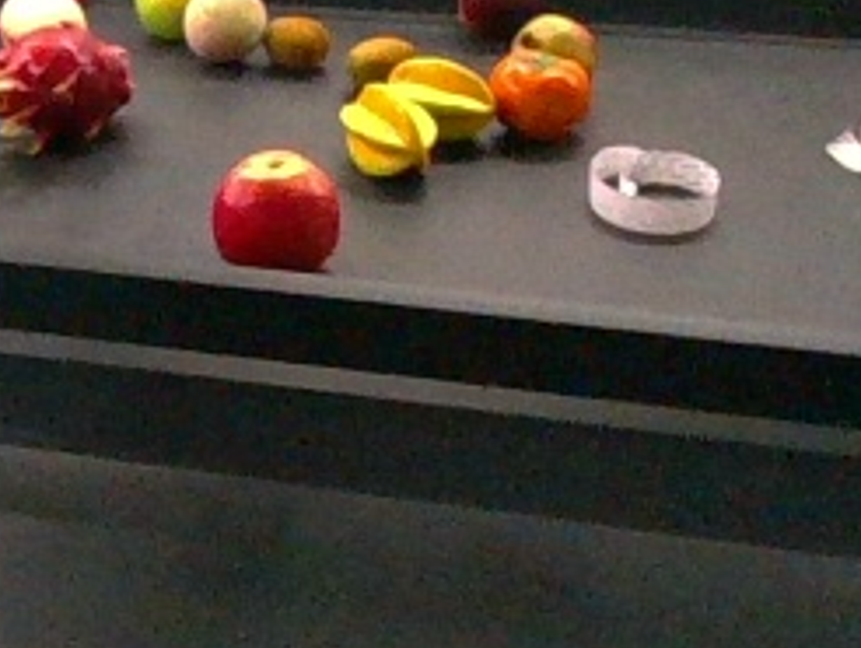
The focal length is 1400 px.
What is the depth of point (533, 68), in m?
1.229
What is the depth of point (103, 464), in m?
0.836
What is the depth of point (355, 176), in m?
1.182
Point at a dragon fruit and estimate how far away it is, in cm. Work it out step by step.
Pixel: (54, 82)
Opposite edges: (12, 47), (102, 125)
Apparent span = √((102 − 12)² + (125 − 47)²) = 119 px
Real span ≈ 10.4 cm
Depth = focal length × real span ÷ apparent span = 1400 × 10.4 ÷ 119 = 122.4 cm
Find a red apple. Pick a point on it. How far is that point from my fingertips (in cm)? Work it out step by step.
Where the fingertips would meet: pixel (337, 603), depth ≈ 10.0 cm
Red apple: pixel (278, 218), depth ≈ 100.6 cm
Forward = object depth − fingertip depth = 100.6 − 10.0 = 90.6 cm
Right of the fingertips ≈ 2.8 cm
Down from the fingertips ≈ -7.4 cm
Straight-line distance = √(forward² + right² + down²) = √(90.6² + 2.8² + (-7.4)²) = 90.9 cm
